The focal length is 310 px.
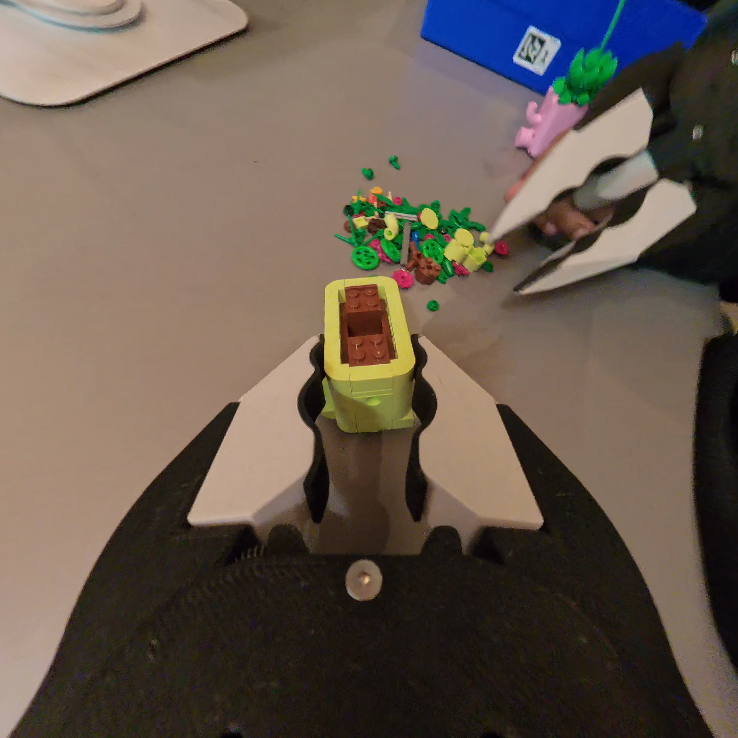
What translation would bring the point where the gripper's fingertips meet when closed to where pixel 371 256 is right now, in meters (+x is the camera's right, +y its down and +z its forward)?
(0.001, -0.063, 0.059)

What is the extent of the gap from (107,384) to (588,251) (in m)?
0.245

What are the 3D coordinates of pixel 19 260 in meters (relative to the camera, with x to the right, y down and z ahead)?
(-0.177, -0.055, 0.157)

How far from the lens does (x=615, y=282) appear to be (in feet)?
0.897

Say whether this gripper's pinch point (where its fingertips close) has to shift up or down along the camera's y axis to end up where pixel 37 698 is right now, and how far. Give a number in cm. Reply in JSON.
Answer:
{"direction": "down", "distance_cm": 6.3}

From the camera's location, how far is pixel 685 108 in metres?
0.156

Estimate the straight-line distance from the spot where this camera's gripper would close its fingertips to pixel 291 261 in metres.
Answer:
0.086

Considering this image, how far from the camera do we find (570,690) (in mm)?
40

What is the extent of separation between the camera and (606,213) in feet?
0.705

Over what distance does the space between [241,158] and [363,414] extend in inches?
8.34

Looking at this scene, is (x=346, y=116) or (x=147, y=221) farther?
(x=346, y=116)

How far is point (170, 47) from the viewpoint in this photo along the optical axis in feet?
0.803

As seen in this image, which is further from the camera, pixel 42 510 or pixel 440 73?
pixel 440 73

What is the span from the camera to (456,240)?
22.0 centimetres

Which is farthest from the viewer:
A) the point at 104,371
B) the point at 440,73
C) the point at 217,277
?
the point at 440,73

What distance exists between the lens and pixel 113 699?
3.9cm

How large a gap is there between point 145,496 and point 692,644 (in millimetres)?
263

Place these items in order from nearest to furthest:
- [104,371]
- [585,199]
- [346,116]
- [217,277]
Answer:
[104,371] → [217,277] → [585,199] → [346,116]

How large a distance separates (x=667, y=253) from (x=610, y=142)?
18.8 centimetres

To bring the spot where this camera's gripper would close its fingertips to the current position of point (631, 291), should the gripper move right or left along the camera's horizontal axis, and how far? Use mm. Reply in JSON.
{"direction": "right", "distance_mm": 232}

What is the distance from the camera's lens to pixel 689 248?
10.48 inches

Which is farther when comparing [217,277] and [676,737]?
[217,277]

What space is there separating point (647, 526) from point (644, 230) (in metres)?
0.168

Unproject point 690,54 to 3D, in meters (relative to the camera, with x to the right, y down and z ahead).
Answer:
(0.160, -0.157, 0.154)

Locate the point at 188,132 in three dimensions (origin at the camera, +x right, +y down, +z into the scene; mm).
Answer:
(-128, -168, 220)

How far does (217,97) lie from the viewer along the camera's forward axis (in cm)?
24.1

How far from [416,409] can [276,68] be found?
0.341 m
